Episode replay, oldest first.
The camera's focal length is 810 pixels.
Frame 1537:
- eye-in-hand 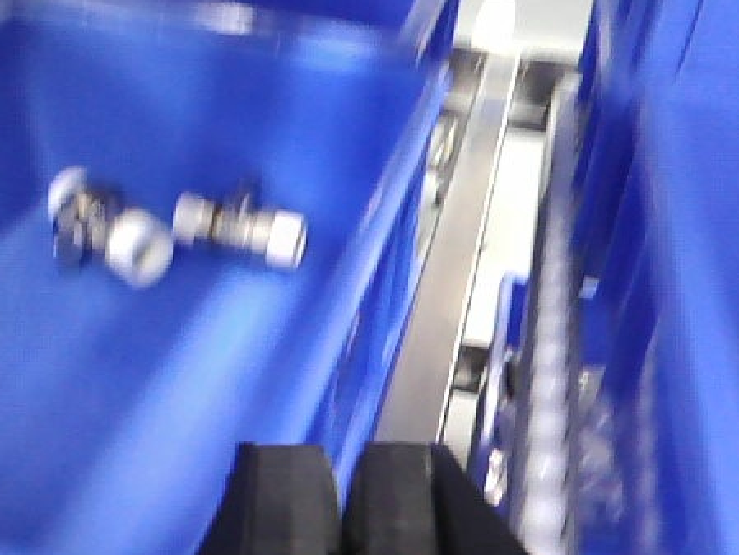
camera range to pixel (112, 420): 18 in
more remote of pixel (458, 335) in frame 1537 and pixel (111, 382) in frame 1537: pixel (458, 335) in frame 1537
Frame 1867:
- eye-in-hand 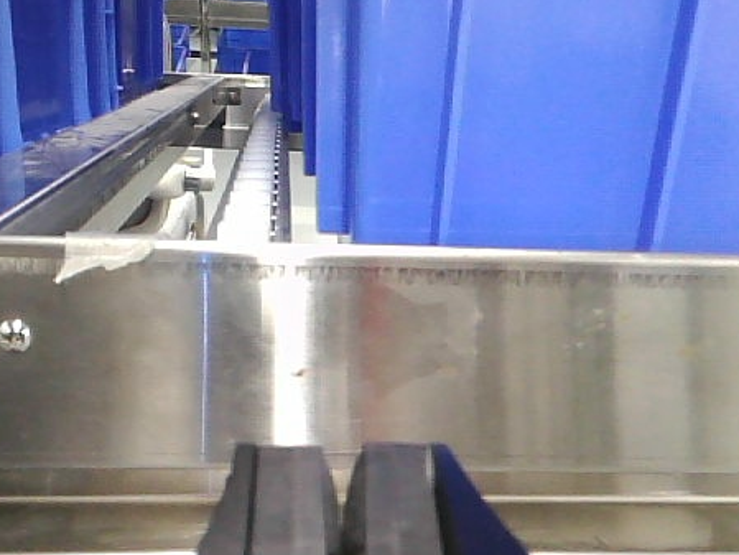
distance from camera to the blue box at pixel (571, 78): 10 in
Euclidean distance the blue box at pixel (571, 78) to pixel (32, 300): 7 in
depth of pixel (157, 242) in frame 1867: 8 in
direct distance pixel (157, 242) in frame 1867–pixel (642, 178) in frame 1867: 6 in
